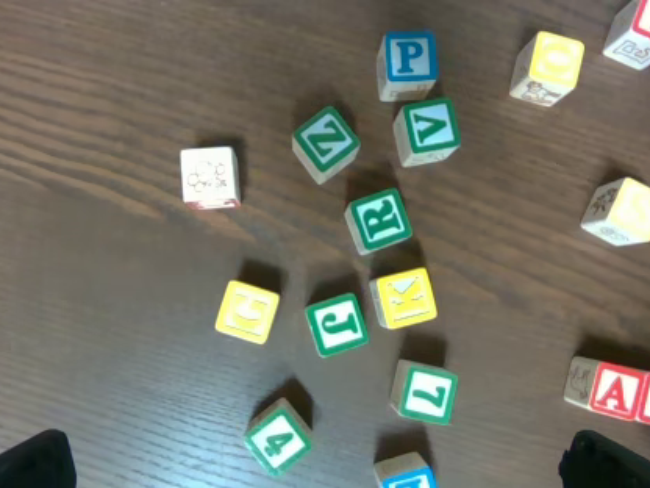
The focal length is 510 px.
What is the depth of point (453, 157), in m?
0.327
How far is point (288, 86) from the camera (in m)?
0.324
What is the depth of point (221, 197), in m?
0.290
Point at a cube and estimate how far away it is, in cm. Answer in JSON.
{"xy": [625, 211], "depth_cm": 29.8}
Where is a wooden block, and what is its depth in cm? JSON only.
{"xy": [277, 435], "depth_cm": 28.7}
